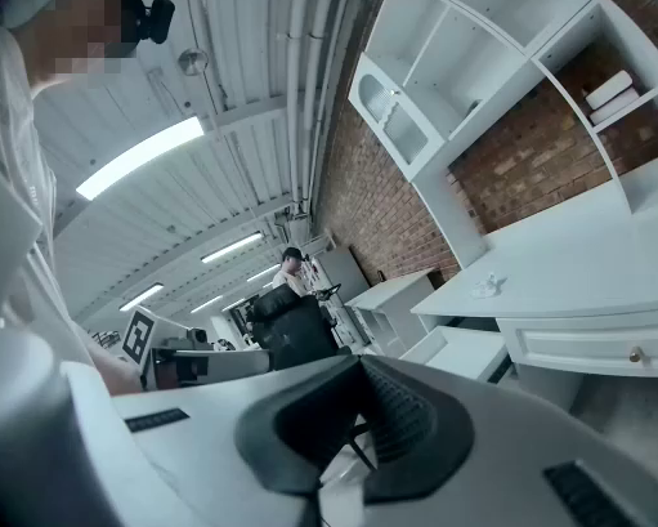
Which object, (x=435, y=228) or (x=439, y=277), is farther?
(x=439, y=277)

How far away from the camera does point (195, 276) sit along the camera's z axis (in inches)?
173.40

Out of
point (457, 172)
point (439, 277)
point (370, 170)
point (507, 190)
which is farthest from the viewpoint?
point (370, 170)

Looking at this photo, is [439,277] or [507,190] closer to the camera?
[507,190]

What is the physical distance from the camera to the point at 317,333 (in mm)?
1253

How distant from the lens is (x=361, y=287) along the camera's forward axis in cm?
285.8

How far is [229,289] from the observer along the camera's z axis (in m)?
4.745

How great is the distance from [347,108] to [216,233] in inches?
110.19

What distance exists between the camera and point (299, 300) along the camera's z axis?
1.332 m

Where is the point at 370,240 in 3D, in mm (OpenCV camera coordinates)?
(497, -282, 2299)

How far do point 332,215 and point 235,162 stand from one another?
1610mm

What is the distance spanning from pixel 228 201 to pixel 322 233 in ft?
6.458

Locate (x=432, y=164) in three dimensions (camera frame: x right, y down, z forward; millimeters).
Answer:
(456, -454, 736)

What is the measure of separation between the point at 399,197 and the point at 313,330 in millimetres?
1207

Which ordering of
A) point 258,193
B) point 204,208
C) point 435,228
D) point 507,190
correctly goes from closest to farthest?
1. point 507,190
2. point 435,228
3. point 204,208
4. point 258,193

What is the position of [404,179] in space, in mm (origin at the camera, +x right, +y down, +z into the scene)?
(554, -629, 1295)

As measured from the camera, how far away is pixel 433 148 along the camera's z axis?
63.7 centimetres

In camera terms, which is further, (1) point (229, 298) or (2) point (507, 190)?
(1) point (229, 298)

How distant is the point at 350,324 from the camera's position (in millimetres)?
2746

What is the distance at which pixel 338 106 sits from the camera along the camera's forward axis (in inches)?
62.18

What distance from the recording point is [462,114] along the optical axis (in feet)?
2.016

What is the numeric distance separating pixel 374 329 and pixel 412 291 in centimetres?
90.6

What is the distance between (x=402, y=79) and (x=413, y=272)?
1548 millimetres
